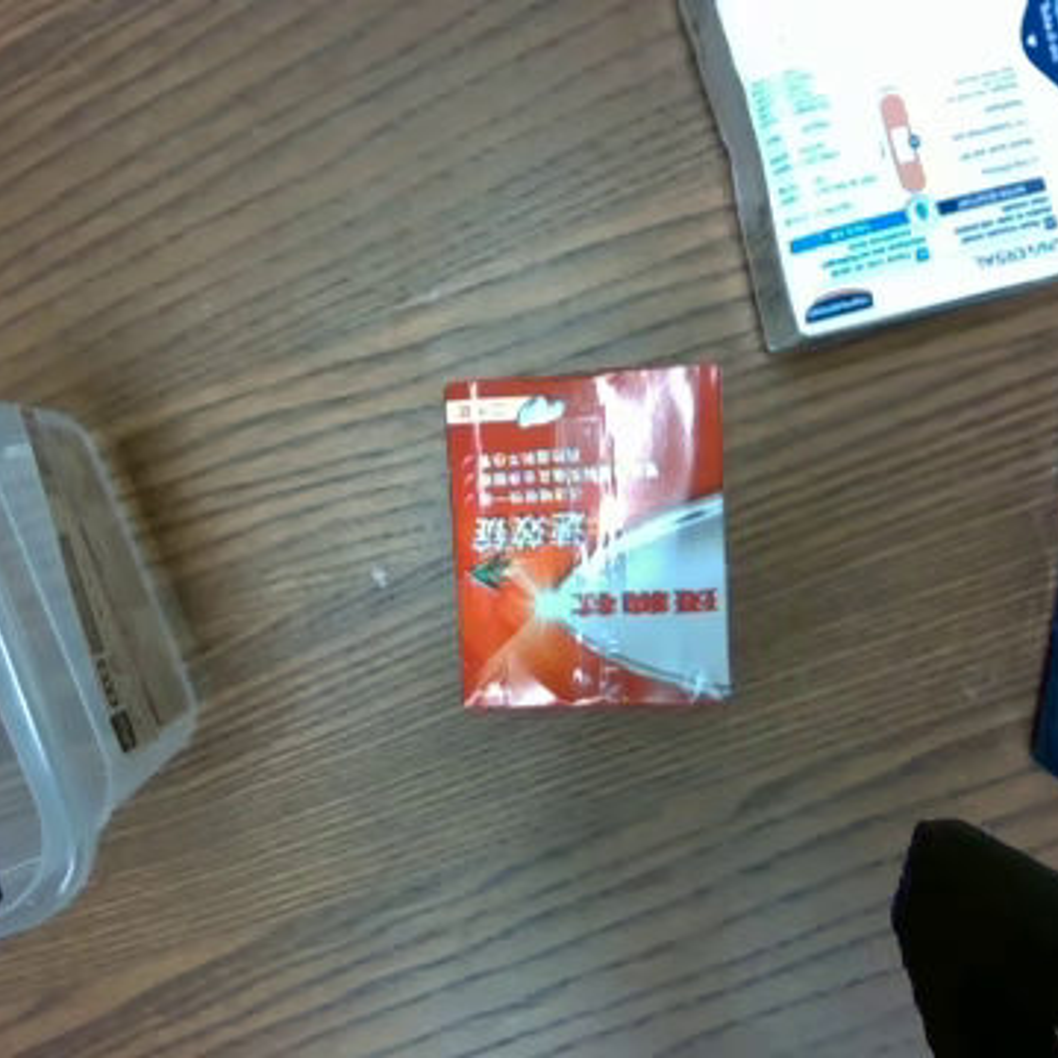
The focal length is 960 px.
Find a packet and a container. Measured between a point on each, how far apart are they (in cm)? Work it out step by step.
Packet: at (589, 536), depth ≈ 24.5 cm
Container: at (74, 662), depth ≈ 22.0 cm
Offset across the image ≈ 12.6 cm
Depth offset = 24.5 − 22.0 = 2.5 cm
Distance = √(offset across the image² + depth offset²) = √(12.6² + 2.5²) = 12.8 cm
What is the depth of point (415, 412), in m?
0.280
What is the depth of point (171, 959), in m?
0.303
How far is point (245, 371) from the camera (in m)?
0.286
